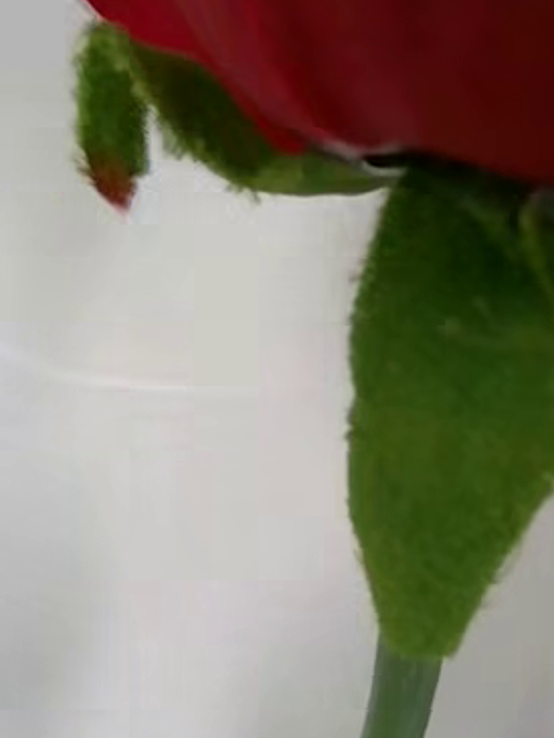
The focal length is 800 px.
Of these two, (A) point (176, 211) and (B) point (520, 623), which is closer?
(A) point (176, 211)

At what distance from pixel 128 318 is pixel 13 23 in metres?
0.06

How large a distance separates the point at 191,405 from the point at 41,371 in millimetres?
31

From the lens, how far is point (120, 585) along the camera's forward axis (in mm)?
180

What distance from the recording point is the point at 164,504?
0.18m

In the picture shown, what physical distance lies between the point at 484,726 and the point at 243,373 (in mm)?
113

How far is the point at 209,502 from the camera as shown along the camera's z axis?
0.18 meters

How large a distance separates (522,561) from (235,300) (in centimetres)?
9.4

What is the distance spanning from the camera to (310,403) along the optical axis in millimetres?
176

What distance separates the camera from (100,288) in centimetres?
16.8

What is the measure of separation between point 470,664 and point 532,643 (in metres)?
0.02

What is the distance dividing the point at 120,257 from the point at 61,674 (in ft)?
0.32

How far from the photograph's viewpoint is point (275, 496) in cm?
17.9

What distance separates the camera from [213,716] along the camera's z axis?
0.19 metres

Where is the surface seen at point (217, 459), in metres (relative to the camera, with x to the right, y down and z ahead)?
(-0.013, 0.020, 0.177)

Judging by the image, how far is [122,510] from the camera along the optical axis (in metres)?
0.18

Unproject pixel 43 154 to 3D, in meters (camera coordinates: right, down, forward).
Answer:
(-0.045, -0.041, 0.163)

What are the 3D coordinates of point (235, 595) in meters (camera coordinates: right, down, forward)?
(-0.010, 0.053, 0.183)

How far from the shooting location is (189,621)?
0.600 feet

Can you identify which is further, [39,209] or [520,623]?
[520,623]
